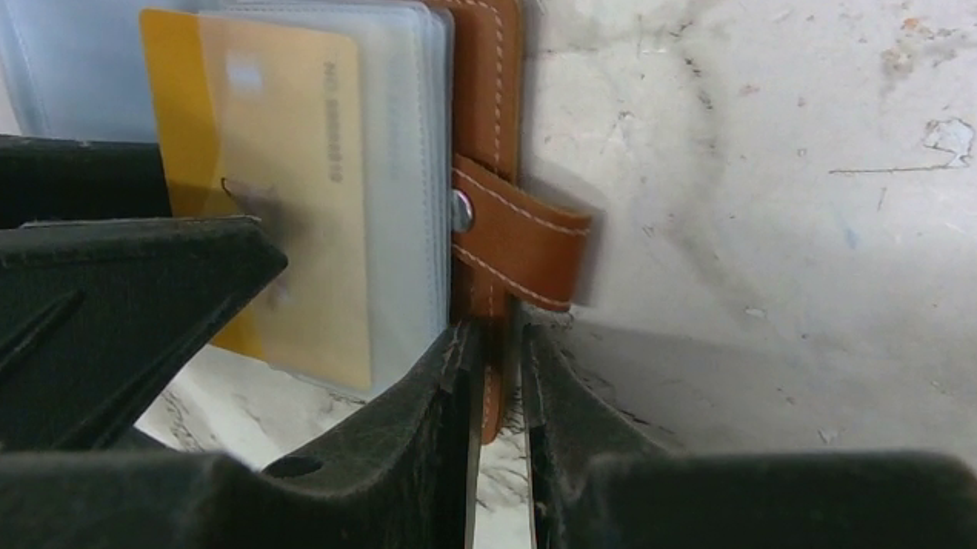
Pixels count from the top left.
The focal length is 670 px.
Along the gripper's forward direction, how far do the fingertips have left to the gold card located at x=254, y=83?
1) 1.7 centimeters
2) 13.7 centimeters
3) 6.8 centimeters
4) 3.4 centimeters

4)

Please report the left/right offset of the gold card from the gripper.
1) left 5.0 centimeters
2) right 5.0 centimeters

1)

